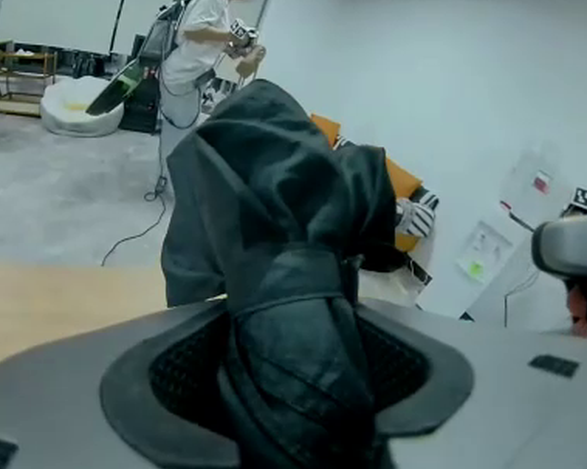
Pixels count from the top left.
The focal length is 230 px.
- Is the spot at [127, 102] located more distant from the camera compared to the spot at [415, 47]?
- yes
- Please estimate how far the spot at [127, 102] lies from the spot at [449, 154]. Report lengths in cm. Round it.
- 309 cm
- Tell me the distance between the camera and the spot at [479, 75]. Report lengths in cm. Round it.
- 121 cm
- Distance from the spot at [415, 47] to the spot at [99, 313]? Report lengths in cm. Round it.
- 271 cm
- What's the camera depth reading for the spot at [99, 313]? Report lengths in cm. Round it.
- 39 cm
- which one closer to camera, the spot at [449, 154] or the spot at [137, 102]?
- the spot at [449, 154]
- How far into the scene is the spot at [106, 138], counting from the camera? Report lengths in cm. Round it.
- 172 cm
